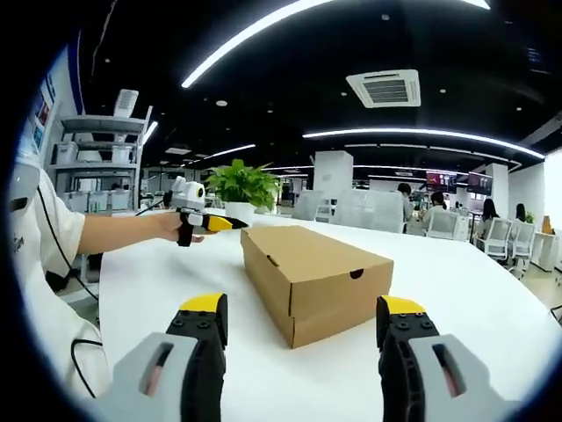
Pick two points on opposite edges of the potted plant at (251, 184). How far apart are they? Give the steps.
True size ~ 26.0 cm
Endpoints: (224, 201), (270, 173)
Size in the image = sqrt((270 - 224)**2 + (201 - 173)**2) = 54 px
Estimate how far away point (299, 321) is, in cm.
17.4
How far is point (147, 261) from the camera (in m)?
0.350
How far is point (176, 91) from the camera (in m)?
2.198
